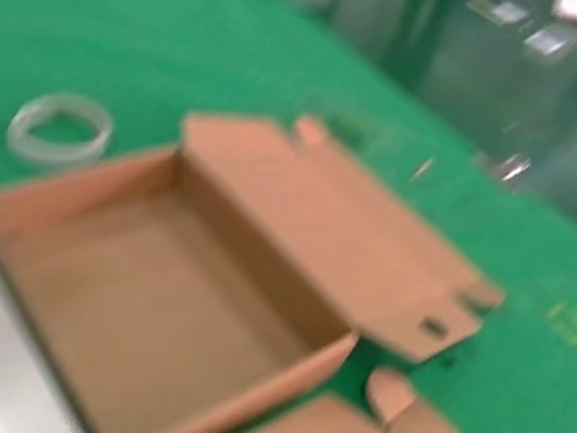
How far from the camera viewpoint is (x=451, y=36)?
319.8 cm

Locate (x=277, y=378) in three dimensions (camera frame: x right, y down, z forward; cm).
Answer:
(-0.7, 10.5, 39.8)

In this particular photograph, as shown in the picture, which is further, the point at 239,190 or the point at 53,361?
the point at 239,190

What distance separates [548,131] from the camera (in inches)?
106.21

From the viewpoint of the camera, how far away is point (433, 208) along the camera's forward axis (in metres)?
0.68

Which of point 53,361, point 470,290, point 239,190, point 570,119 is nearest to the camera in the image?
point 53,361

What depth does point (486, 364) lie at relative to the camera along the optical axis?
0.53 m

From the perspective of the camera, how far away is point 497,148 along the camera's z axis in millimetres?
2463

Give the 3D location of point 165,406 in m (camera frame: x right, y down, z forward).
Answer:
(-0.084, 0.130, 0.418)

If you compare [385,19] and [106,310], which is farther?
[385,19]

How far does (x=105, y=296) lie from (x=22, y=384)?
93 mm

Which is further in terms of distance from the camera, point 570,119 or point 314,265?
point 570,119

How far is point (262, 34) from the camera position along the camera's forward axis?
2.892ft

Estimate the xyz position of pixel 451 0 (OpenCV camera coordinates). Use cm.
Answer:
(98.9, -130.7, 359.1)

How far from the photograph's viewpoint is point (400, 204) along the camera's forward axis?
0.66 m

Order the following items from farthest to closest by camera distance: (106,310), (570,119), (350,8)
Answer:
(350,8) → (570,119) → (106,310)

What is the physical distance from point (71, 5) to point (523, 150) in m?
2.15

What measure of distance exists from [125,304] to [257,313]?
10.6cm

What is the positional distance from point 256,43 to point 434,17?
2.77 metres

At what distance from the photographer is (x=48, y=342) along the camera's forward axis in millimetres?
424

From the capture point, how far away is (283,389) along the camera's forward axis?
0.41 m

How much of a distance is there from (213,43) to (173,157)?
32.0 cm

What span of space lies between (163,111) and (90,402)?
361 mm
